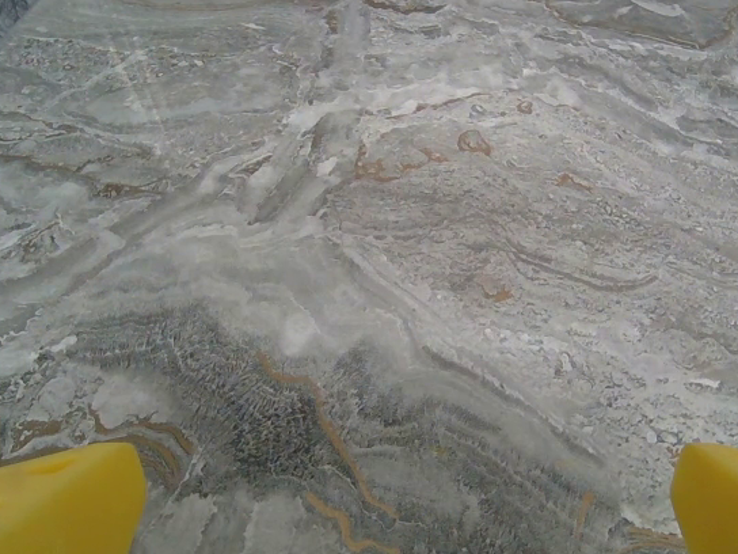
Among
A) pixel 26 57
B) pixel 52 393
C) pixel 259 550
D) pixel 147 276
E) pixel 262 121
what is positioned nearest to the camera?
pixel 259 550

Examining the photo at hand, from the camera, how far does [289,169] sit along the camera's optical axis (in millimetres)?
213

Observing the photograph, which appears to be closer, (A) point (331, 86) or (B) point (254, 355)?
(B) point (254, 355)

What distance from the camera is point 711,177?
20.2 centimetres

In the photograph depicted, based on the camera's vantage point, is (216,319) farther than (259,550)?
Yes

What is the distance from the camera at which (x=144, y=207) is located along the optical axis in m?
0.20

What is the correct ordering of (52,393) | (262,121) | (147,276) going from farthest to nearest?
(262,121), (147,276), (52,393)

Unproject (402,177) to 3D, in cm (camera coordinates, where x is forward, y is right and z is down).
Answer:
(20.8, 1.3, -3.9)

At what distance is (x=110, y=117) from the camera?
237 millimetres

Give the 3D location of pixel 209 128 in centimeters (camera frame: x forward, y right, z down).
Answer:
(23.0, -6.8, -6.3)

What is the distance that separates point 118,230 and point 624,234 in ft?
0.60

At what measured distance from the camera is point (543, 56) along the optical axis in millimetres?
253

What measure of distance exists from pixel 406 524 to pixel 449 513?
0.46 inches

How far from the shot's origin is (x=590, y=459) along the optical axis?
0.468 feet

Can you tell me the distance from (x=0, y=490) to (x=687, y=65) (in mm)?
295

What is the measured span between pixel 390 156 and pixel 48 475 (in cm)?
16.6

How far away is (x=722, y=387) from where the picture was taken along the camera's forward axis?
0.15m

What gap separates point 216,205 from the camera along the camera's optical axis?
203 mm

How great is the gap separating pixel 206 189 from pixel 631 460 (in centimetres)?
17.3

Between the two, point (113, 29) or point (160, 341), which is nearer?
point (160, 341)

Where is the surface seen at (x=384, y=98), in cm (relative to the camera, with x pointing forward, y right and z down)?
(23.8, 0.7, -8.0)

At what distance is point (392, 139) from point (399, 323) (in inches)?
3.49

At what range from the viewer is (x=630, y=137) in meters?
0.22
